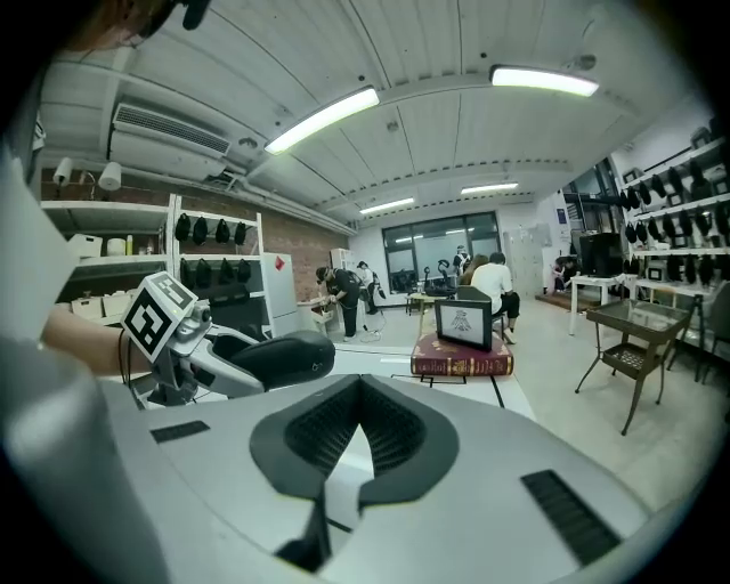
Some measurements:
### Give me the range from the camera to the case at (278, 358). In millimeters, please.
The case at (278, 358) sits about 171 millimeters away.

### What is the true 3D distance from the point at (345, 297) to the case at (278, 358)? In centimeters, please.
Estimated: 273.0 centimeters.

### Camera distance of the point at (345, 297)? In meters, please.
Its depth is about 2.890 meters.

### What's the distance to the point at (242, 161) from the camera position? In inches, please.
Somewhere near 70.9 inches.

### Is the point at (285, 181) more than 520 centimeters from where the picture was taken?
no

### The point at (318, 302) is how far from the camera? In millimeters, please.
The depth is 3028 millimeters.

